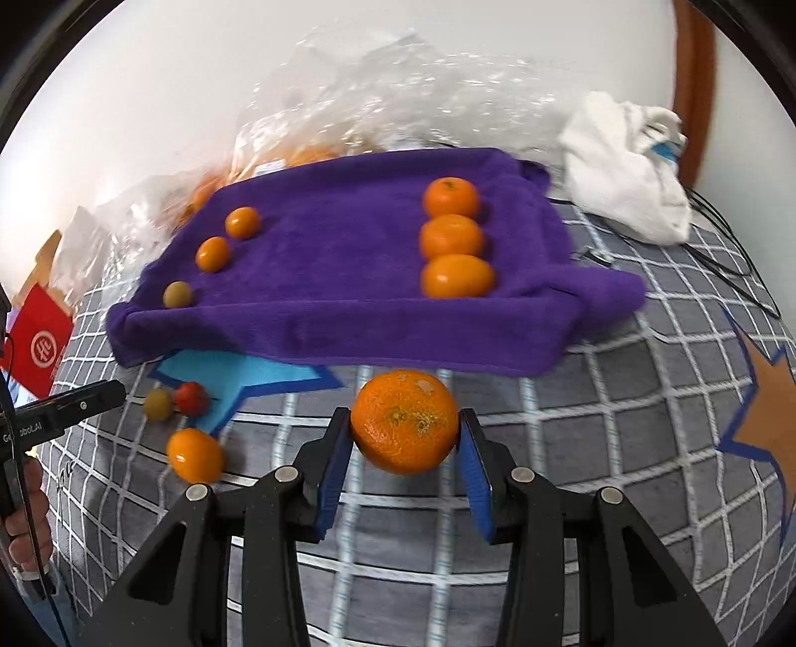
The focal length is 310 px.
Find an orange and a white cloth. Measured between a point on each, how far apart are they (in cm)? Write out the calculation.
Orange: at (404, 423), depth ~ 10.0 cm
White cloth: at (620, 149), depth ~ 16.9 cm
Gap in the image plane ~ 25.9 cm
Depth gap = 16.9 - 10.0 = 6.9 cm
Straight-line distance = sqrt(gap in the image plane**2 + depth gap**2) = sqrt(25.9**2 + 6.9**2) = 26.8 cm
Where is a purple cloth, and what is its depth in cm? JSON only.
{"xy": [324, 286], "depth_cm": 20.6}
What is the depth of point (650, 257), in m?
0.189
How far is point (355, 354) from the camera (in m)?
0.164
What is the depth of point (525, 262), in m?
0.161
